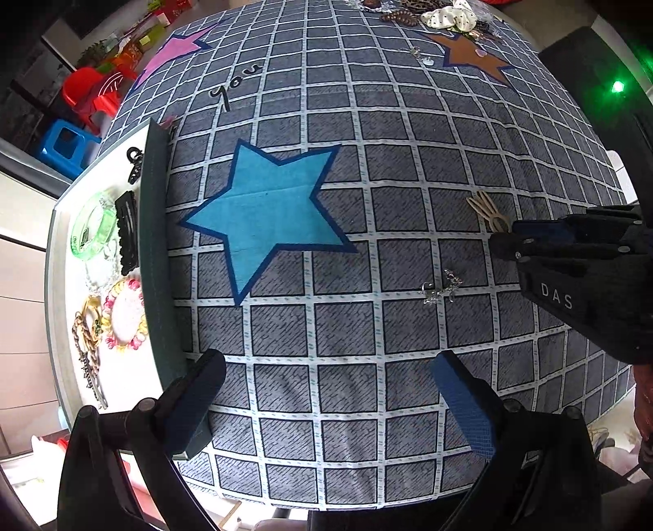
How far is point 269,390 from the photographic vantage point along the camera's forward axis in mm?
151

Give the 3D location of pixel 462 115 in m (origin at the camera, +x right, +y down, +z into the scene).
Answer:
(0.121, -0.149, 0.170)

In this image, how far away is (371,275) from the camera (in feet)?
0.515

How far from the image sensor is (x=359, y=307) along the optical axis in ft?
0.511

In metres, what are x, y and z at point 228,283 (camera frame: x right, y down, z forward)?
(-0.070, 0.003, 0.164)

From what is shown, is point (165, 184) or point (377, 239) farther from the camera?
point (165, 184)

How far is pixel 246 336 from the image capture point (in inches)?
6.20

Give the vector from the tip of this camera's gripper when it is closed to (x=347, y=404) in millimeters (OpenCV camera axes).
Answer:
(12, 45, 16)

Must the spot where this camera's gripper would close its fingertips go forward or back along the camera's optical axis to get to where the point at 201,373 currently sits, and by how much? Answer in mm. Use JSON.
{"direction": "back", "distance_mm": 48}

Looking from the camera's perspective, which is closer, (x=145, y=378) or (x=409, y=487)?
(x=409, y=487)

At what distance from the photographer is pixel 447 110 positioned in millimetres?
171

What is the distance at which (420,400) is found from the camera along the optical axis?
0.471ft

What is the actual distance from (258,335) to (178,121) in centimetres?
23.4

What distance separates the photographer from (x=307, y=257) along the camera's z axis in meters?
0.162

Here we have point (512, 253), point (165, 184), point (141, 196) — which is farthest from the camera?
point (165, 184)

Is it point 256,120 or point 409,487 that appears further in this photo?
point 256,120

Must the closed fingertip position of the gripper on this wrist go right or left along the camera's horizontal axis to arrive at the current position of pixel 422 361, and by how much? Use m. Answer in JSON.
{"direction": "right", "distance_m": 0.060}

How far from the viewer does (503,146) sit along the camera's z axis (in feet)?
0.537

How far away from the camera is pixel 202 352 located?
158 mm

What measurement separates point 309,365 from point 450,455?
12.4 centimetres

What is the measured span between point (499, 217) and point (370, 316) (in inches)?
4.91

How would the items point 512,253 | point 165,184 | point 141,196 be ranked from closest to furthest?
point 512,253 < point 141,196 < point 165,184

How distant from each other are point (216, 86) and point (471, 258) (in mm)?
301

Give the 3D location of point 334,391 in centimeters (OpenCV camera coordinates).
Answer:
(0.3, 7.1, 14.9)

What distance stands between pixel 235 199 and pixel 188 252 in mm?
53

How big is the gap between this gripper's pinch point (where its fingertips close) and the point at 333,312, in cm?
2.9

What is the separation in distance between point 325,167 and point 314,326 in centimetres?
11.3
